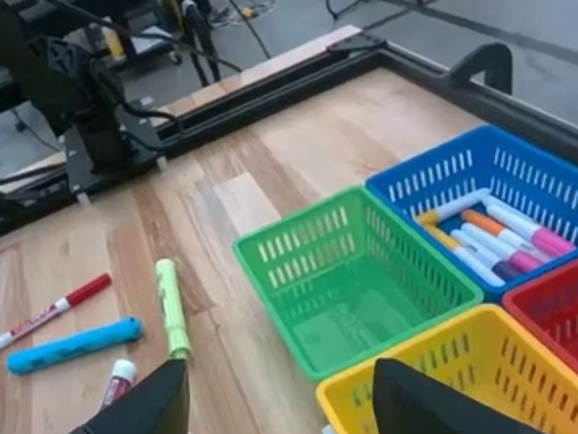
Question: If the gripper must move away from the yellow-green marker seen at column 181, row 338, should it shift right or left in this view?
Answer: Right

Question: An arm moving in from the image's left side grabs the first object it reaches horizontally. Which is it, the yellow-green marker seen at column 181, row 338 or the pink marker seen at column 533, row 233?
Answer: The yellow-green marker

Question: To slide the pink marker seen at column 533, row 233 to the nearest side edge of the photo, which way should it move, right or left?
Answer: Right

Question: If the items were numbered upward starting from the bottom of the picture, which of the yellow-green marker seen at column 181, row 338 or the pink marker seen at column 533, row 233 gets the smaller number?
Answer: The yellow-green marker

